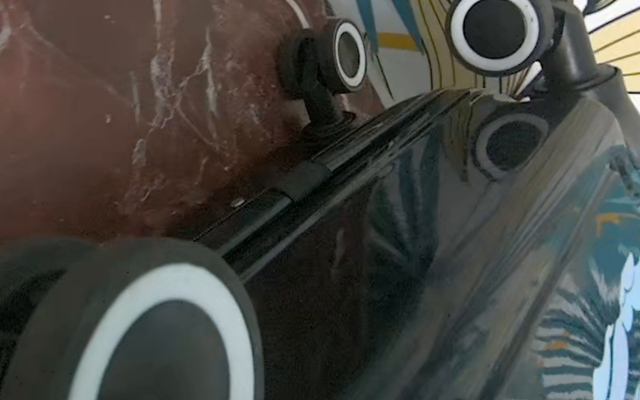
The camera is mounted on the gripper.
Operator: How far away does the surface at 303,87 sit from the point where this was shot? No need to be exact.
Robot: 41 centimeters or so.
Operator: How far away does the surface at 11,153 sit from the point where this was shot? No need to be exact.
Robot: That's 25 centimeters.
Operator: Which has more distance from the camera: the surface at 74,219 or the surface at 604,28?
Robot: That would be the surface at 604,28.
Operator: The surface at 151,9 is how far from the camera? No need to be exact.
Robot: About 32 centimeters from the camera.
